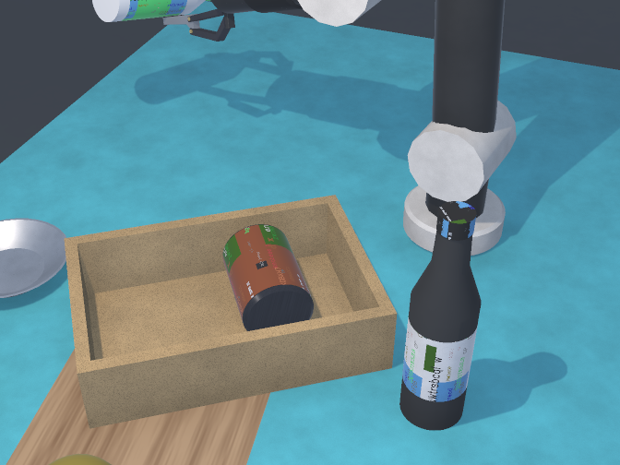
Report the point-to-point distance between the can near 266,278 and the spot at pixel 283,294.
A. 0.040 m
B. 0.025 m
B. 0.025 m
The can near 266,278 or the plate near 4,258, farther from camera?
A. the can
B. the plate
B. the plate
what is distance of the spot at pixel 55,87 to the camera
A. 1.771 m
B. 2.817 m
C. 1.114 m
B. 2.817 m
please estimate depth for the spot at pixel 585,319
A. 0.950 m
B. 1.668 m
A. 0.950 m
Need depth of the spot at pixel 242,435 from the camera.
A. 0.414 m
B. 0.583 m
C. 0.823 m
C. 0.823 m
